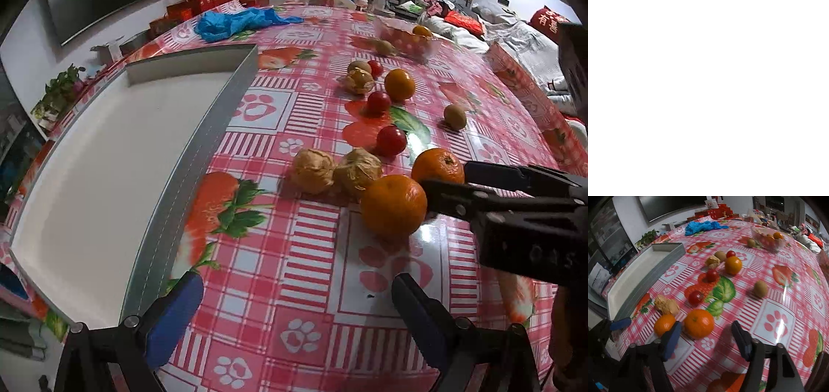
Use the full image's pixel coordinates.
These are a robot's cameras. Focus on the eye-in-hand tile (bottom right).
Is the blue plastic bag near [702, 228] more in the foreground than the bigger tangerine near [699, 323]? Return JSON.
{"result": false}

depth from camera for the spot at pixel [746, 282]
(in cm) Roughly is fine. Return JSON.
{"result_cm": 16}

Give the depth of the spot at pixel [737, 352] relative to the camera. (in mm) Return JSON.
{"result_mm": 102}

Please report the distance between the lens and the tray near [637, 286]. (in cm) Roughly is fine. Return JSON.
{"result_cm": 16}

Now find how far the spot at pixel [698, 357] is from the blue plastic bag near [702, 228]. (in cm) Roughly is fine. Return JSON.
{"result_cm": 47}

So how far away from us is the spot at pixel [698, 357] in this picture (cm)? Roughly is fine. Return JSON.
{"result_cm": 11}

